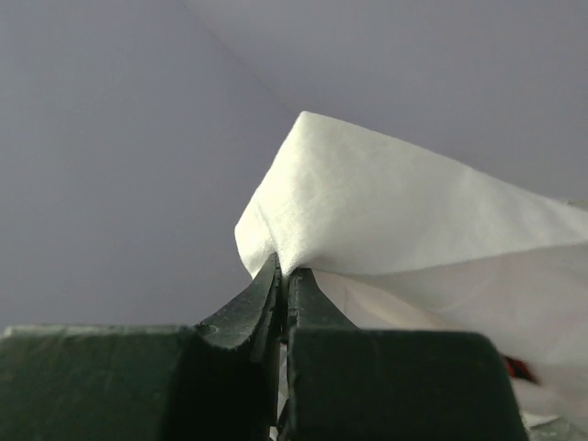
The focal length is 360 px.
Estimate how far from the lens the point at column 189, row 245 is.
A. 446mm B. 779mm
B
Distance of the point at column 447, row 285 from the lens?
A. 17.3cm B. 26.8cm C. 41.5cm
A
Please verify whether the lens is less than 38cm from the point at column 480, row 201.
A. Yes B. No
A
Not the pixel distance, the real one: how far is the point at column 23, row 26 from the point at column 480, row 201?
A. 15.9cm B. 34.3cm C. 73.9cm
C
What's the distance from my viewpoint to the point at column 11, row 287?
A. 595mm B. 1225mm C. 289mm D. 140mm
A
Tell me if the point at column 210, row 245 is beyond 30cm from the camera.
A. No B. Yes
B
